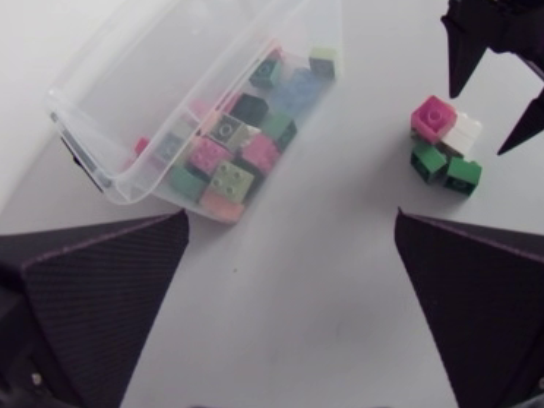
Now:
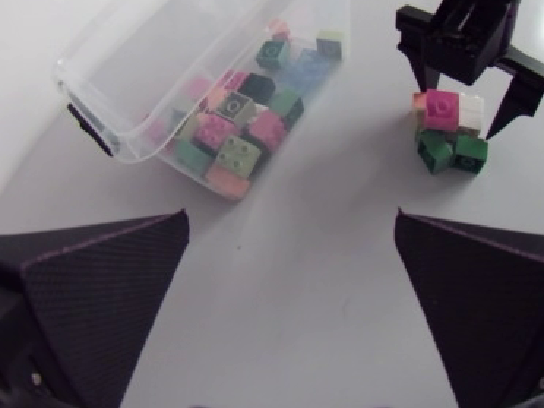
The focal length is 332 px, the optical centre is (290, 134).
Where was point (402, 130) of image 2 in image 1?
[398, 151]
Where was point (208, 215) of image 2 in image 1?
[204, 237]
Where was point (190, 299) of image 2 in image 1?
[189, 320]
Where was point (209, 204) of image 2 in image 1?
[204, 227]
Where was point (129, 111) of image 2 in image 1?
[121, 134]
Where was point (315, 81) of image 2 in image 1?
[307, 101]
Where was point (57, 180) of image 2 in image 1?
[54, 201]
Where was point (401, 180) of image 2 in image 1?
[396, 200]
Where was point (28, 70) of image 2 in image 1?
[22, 90]
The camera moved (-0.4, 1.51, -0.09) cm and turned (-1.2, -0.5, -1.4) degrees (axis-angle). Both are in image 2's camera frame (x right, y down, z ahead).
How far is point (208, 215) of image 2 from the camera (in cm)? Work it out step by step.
Same point in image 1: (204, 237)
Lens distortion: too large to triangulate
Estimated depth ≈ 33.5 cm
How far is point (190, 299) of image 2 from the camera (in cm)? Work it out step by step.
Same point in image 1: (189, 320)
Lens distortion: too large to triangulate
Estimated depth ≈ 29.1 cm
